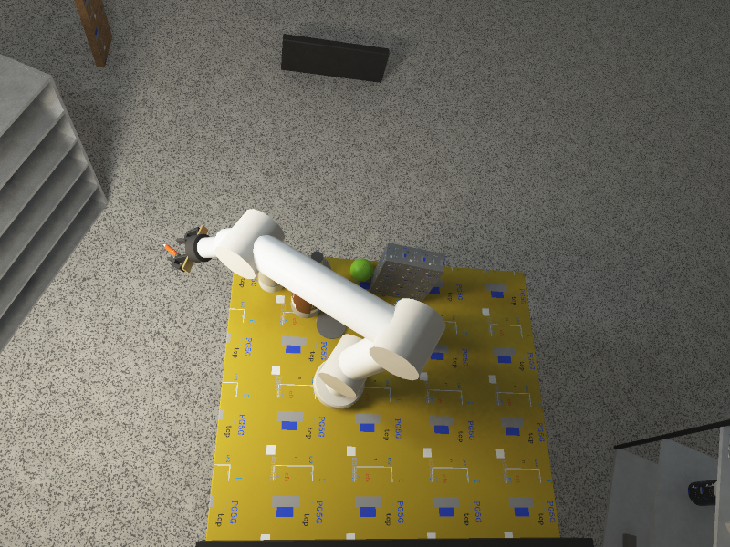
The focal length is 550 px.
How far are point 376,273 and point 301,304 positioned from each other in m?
0.24

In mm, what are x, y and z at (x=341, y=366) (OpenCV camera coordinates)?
(-53, 212, 1272)

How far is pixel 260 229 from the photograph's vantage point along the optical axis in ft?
3.85

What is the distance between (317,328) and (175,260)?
0.45 meters

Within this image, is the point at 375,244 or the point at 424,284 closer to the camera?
the point at 424,284

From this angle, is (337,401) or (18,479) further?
(18,479)

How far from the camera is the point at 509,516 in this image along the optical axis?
57.25 inches

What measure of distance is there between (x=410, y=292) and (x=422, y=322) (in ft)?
1.99

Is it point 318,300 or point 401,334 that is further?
point 318,300

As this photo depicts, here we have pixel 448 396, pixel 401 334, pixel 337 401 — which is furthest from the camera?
pixel 448 396

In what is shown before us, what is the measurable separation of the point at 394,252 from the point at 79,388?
1.41 meters

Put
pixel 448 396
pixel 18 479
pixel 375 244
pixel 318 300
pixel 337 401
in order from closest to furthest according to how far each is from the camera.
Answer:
pixel 318 300 < pixel 337 401 < pixel 448 396 < pixel 18 479 < pixel 375 244

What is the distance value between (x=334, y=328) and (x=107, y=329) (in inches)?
44.53

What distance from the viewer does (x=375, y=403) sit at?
1513mm

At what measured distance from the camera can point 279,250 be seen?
44.96 inches

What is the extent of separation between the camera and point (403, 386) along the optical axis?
1.55 metres

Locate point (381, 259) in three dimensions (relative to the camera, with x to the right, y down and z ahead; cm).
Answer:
(4.6, -3.9, 152.3)

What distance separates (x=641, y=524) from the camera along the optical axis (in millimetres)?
2256

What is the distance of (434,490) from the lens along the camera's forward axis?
144.6 centimetres

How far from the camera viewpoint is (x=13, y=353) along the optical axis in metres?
2.10

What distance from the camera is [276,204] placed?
257.8 centimetres

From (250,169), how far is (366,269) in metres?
1.26

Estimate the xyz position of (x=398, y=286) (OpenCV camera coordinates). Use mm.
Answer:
(95, 38, 1584)
